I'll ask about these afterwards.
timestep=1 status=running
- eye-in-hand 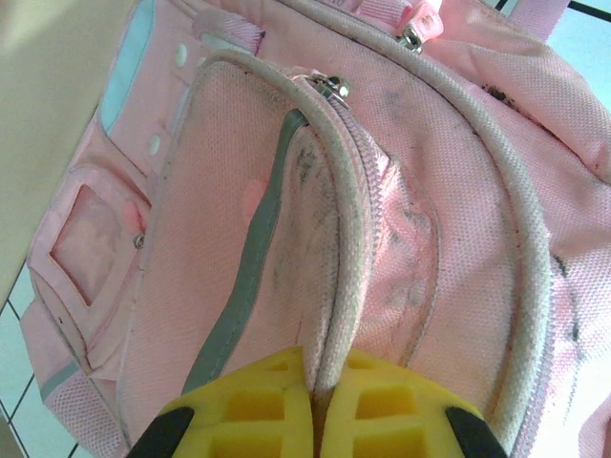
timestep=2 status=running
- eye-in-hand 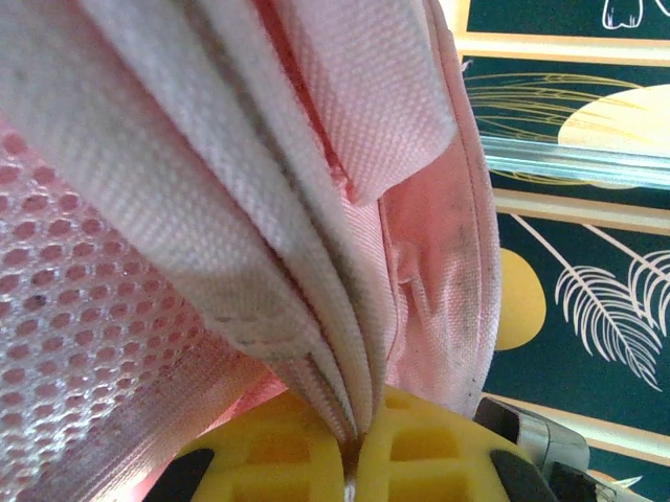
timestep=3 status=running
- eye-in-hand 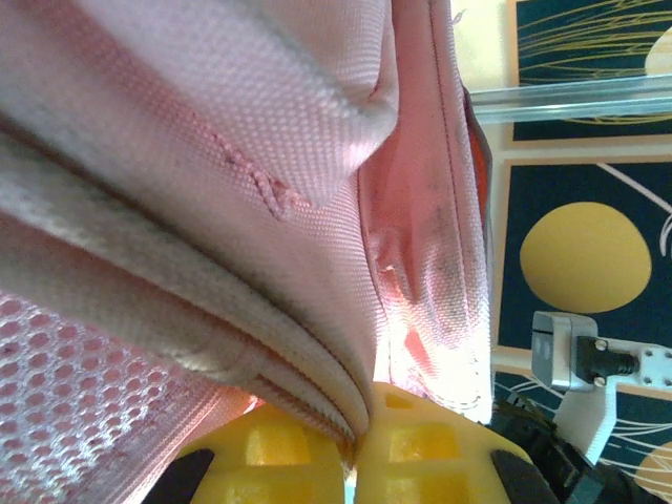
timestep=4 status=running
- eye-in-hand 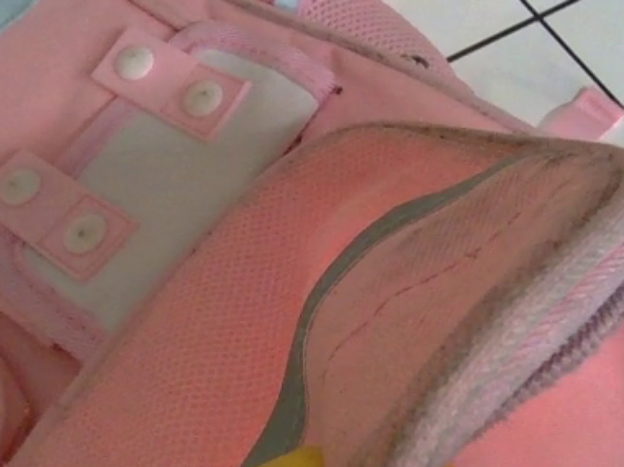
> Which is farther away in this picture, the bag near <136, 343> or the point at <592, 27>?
the point at <592, 27>
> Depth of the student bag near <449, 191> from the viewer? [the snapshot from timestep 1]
92 mm
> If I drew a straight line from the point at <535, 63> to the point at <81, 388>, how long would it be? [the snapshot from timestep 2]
596 mm
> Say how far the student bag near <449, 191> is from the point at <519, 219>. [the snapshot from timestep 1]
17 mm
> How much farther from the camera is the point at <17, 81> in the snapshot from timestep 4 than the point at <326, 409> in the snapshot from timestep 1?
203 mm
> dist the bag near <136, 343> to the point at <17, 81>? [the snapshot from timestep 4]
135 mm
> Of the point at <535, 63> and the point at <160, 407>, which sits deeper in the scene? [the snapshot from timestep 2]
the point at <535, 63>
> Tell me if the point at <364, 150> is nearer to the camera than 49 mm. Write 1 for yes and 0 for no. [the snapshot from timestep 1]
0
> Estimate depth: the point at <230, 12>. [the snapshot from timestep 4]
279 mm
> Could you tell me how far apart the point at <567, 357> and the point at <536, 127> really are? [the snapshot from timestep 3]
588 mm
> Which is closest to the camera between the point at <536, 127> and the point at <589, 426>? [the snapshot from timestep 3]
the point at <589, 426>
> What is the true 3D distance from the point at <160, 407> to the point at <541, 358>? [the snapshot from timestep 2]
715 mm
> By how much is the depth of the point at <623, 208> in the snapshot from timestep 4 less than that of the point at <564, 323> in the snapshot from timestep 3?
156 mm
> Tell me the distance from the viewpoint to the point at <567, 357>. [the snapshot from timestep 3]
228 mm
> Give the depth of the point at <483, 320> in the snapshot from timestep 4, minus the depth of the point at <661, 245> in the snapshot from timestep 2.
-595 mm
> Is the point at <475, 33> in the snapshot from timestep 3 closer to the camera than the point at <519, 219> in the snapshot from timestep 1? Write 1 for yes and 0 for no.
0
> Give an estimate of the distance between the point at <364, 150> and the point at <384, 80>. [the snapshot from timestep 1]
42 mm
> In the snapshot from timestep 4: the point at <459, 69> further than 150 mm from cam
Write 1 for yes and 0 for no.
1
